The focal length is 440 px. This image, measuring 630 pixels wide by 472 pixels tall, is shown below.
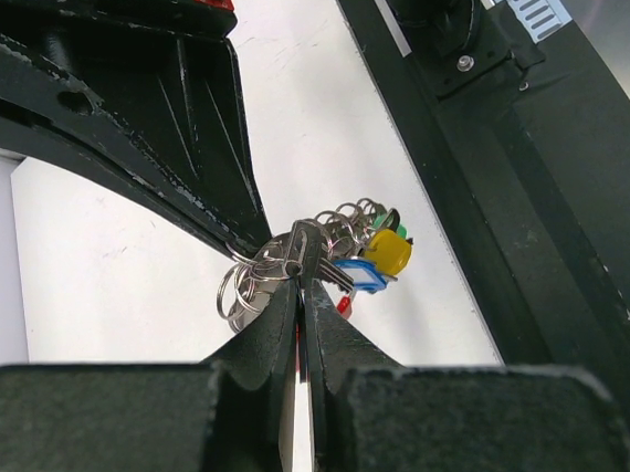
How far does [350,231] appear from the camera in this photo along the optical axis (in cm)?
19.7

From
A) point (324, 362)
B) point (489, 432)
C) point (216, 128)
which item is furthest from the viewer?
point (216, 128)

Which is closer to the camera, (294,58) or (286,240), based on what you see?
(286,240)

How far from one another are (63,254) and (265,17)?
0.483m

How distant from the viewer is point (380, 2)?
44.6cm

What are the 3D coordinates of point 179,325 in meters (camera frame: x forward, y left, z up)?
(0.533, 0.168, -0.111)

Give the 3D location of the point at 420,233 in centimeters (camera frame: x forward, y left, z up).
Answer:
(39.4, -9.5, 0.2)

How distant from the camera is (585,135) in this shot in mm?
332

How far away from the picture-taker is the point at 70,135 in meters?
0.135

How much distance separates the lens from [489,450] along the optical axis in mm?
30

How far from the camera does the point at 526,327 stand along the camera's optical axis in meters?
0.343

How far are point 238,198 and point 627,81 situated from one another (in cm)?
32.5

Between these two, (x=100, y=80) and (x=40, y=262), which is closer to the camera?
(x=100, y=80)

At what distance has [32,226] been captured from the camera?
0.749 m

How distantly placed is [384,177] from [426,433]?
1.311ft

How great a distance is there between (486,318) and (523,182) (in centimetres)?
11.5

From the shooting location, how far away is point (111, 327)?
60.2cm

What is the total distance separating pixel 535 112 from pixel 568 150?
42mm

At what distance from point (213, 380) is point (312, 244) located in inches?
5.13

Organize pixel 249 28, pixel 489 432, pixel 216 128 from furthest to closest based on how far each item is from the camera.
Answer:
pixel 249 28 → pixel 216 128 → pixel 489 432

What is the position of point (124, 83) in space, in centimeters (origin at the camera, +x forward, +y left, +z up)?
(13.8, 6.1, 4.9)

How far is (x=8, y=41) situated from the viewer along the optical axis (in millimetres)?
104

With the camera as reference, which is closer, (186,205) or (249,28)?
(186,205)
